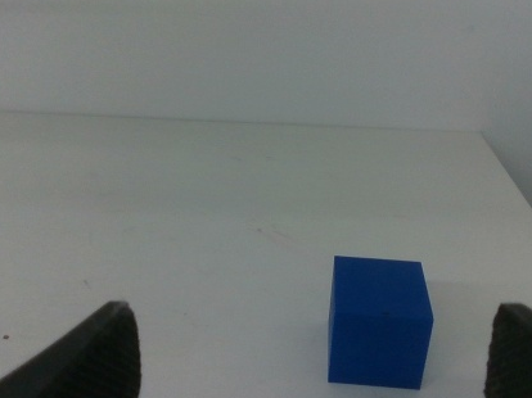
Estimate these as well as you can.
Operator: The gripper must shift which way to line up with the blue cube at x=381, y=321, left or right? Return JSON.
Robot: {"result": "right"}
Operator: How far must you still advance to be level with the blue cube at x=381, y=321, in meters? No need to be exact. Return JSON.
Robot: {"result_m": 0.15}
